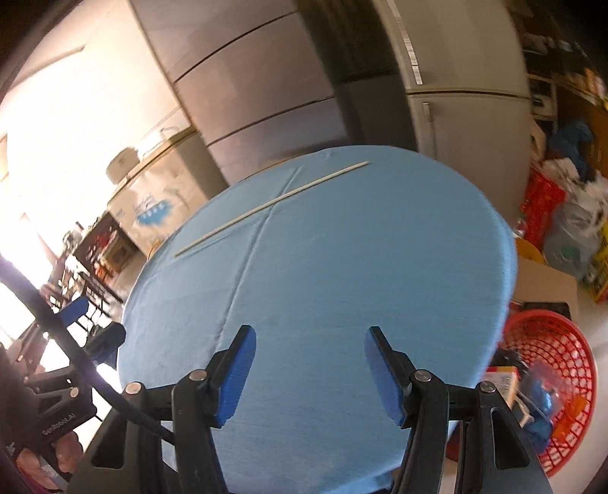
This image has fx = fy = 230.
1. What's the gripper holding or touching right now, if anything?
nothing
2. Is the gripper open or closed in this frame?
It's open, with a wide gap between the two fingers.
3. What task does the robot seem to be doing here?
Not certain from one frame, but it may be about to pick up the thin pale stick lying on the blue surface.
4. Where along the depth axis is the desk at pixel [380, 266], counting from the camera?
The camera is separated from the desk at pixel [380, 266] by 0.293 m.
